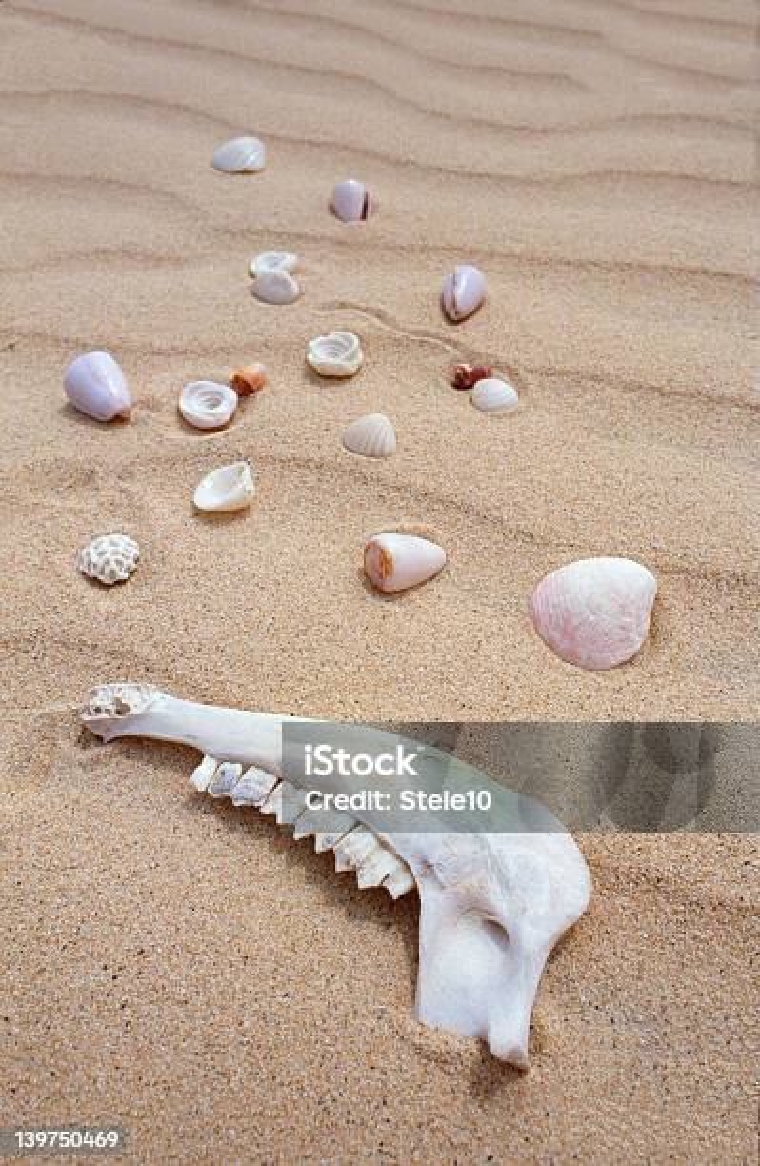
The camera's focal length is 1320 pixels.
What would you say the width of the clam shell @ (595, 610) is? Best guess: 4.2 centimetres.
How much length does the jaw bone teeth row @ (307, 822) have? Around 7.2 centimetres, longest side.
